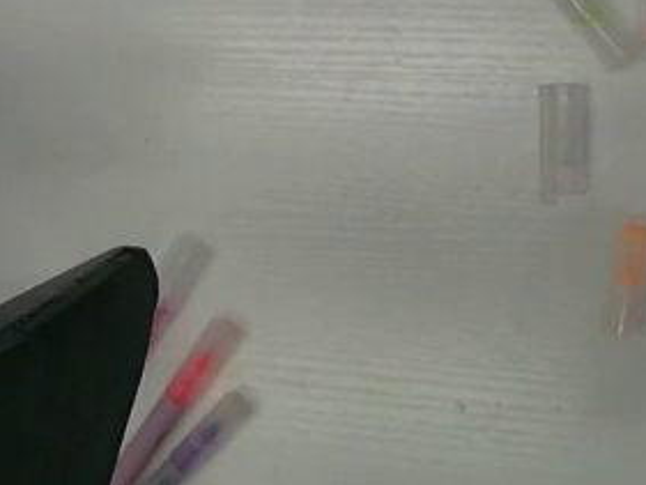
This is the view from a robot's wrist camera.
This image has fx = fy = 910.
**Distance of pixel (375, 424) from the lens? (Unit: cm) Just the number.**
36.1

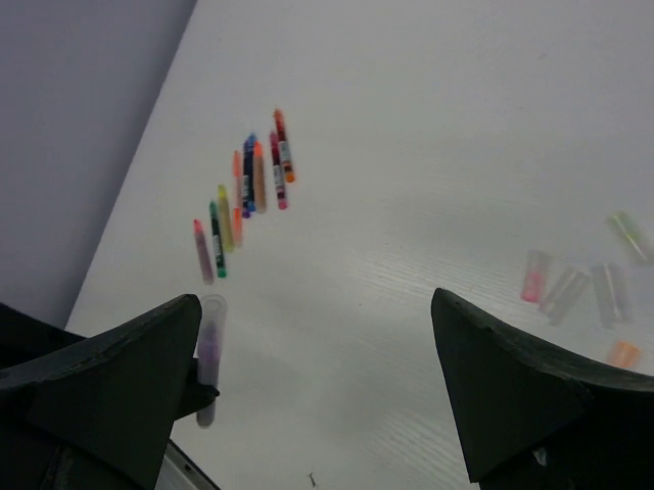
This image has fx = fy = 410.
**Distance of pixel (262, 263) from the lens? (Unit: cm) Just the number.**
47.8

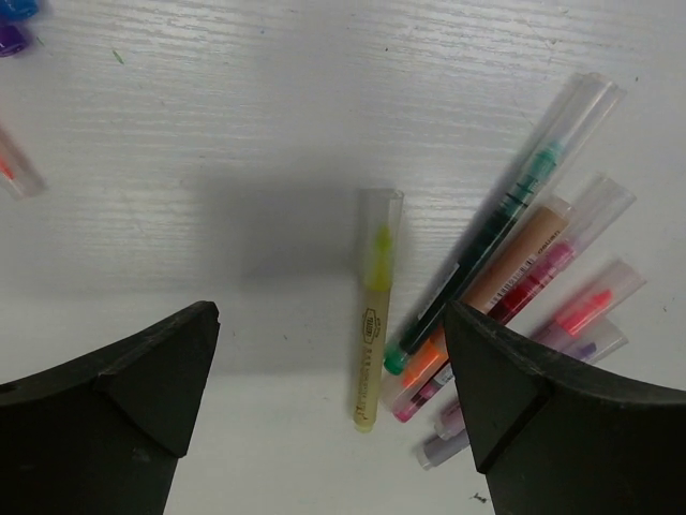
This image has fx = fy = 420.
**Distance of pixel (270, 103) from the lens? (Unit: cm) Just the number.**
14.2

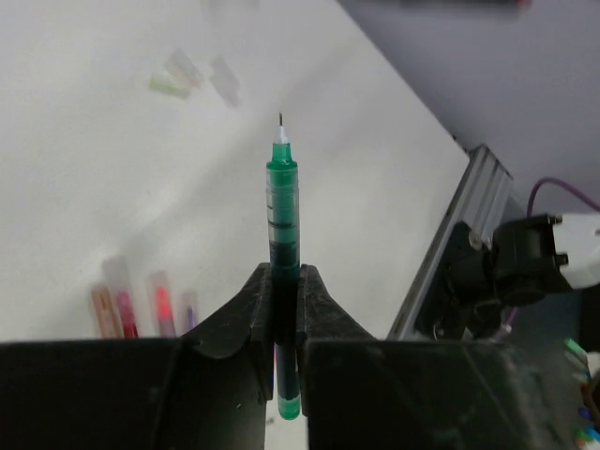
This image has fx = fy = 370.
**Distance of pixel (163, 166) from the lens? (Unit: cm) Just the number.**
33.8

